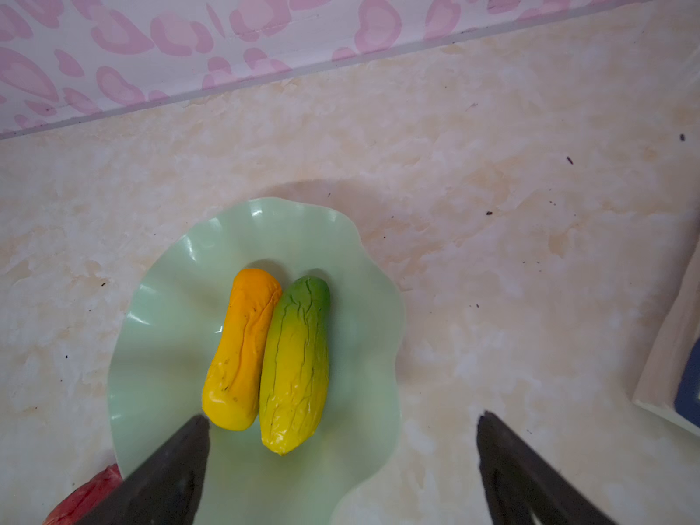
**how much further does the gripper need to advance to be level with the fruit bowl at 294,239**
17.2 centimetres

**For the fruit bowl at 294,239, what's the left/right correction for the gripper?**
3.6 centimetres left

